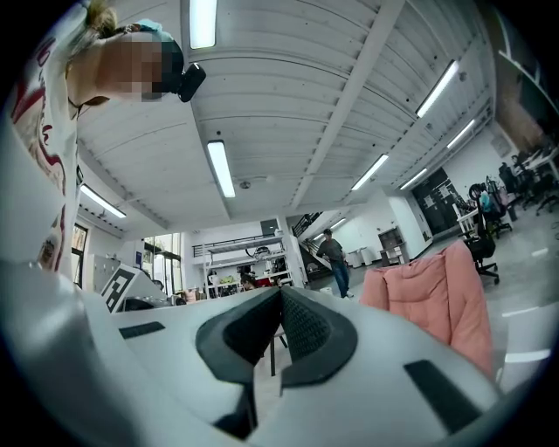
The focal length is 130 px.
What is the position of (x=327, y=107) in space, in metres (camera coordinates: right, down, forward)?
(0.687, -1.696, 1.556)

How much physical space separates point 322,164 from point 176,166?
9.477 ft

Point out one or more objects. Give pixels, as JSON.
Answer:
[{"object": "pink chair", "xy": [437, 297]}]

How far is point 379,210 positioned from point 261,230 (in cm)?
450.5

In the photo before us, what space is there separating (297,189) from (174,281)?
641.8 cm

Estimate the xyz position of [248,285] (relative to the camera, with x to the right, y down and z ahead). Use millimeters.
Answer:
(-577, 1105, 2106)

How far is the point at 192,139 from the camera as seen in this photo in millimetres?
1514

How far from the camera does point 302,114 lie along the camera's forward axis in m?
1.632

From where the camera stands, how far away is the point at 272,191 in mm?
3293

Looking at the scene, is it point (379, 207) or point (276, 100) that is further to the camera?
point (379, 207)

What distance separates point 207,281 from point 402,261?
5709 millimetres

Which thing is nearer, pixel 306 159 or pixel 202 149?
pixel 202 149

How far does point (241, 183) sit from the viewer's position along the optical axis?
223.2cm

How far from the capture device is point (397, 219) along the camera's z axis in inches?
144.52

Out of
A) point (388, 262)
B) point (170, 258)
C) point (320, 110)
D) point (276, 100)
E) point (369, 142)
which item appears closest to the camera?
point (276, 100)

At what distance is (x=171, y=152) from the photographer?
5.073 feet

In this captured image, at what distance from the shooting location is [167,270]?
4677mm

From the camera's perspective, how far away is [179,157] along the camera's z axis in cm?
168.2
